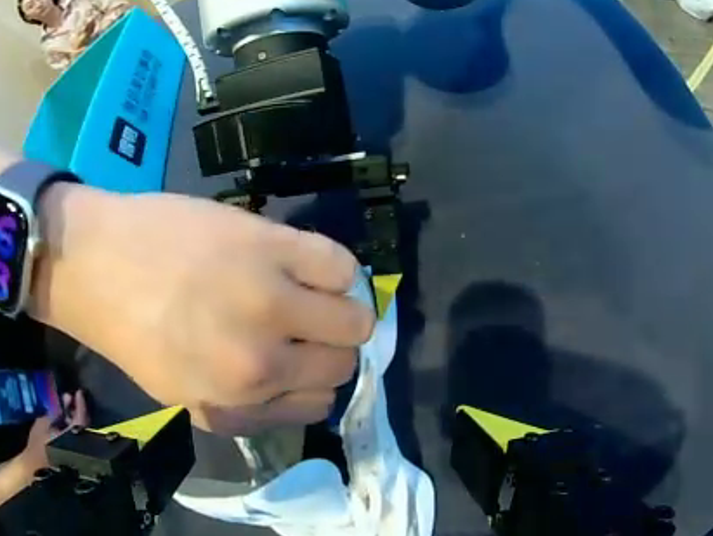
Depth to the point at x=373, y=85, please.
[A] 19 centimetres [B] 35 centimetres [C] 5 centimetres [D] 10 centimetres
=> [B] 35 centimetres
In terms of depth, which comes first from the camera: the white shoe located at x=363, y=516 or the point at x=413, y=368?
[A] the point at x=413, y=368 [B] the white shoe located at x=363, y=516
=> [B] the white shoe located at x=363, y=516
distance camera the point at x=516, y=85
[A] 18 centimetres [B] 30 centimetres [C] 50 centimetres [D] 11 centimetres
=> [B] 30 centimetres
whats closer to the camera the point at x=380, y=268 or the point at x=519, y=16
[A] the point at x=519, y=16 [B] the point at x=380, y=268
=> [B] the point at x=380, y=268
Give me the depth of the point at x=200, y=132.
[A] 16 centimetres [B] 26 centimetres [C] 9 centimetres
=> [A] 16 centimetres
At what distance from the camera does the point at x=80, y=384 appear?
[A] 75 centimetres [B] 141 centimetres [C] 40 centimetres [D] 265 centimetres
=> [C] 40 centimetres
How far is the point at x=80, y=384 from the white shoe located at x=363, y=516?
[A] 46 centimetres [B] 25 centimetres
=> [A] 46 centimetres
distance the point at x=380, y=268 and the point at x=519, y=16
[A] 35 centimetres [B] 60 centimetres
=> [A] 35 centimetres
